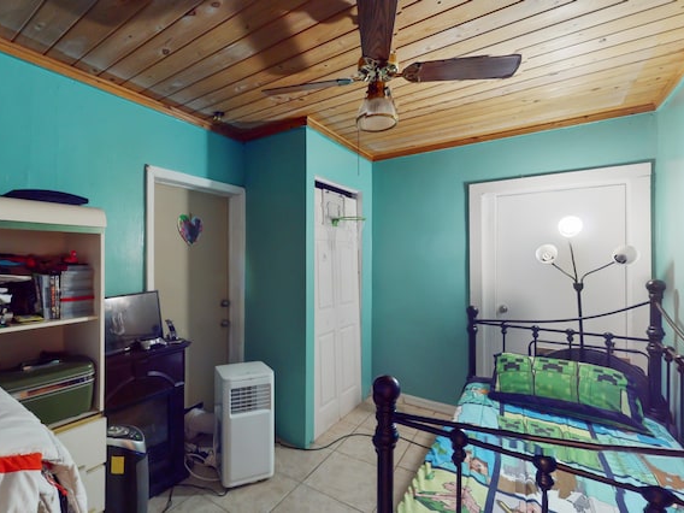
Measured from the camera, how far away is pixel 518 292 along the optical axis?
287cm

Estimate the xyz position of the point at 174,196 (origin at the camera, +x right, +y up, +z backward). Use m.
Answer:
(-1.25, 0.44, -2.44)

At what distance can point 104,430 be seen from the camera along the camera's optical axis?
1.57 m

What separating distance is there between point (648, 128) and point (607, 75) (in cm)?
75

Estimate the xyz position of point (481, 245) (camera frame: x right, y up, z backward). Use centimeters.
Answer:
(120, 10, -297)

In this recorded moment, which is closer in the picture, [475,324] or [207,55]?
[207,55]

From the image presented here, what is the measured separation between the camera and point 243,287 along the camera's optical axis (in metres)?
2.78

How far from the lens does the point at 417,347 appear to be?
325 centimetres

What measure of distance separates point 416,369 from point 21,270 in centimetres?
300

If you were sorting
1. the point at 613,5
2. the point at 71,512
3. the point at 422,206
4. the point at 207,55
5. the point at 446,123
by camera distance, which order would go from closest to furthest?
the point at 71,512
the point at 613,5
the point at 207,55
the point at 446,123
the point at 422,206

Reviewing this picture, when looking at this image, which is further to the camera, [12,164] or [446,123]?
[446,123]

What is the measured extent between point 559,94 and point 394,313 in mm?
2176

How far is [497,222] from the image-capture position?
2952 mm

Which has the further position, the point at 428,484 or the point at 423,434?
the point at 423,434

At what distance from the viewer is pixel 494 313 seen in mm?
2939

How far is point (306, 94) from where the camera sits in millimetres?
2164

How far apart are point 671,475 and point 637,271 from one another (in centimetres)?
138

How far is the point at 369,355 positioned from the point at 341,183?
1755 millimetres

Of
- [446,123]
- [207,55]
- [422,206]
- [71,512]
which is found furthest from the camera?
[422,206]

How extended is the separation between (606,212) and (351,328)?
222 cm

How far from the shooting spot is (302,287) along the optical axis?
2513 mm

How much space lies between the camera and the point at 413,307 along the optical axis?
3.27 meters

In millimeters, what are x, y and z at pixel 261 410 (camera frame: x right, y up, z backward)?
(-517, -985, -2135)
